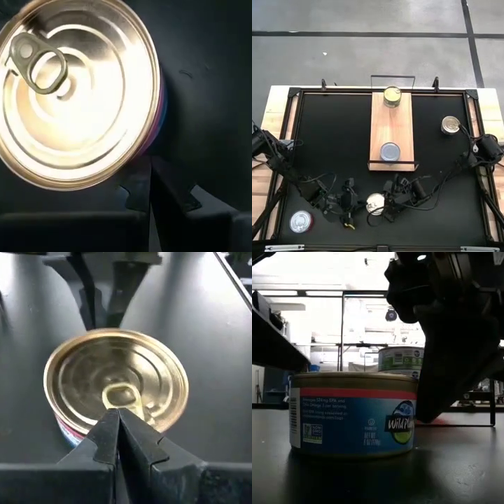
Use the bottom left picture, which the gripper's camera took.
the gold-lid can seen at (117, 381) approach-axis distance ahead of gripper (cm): 3
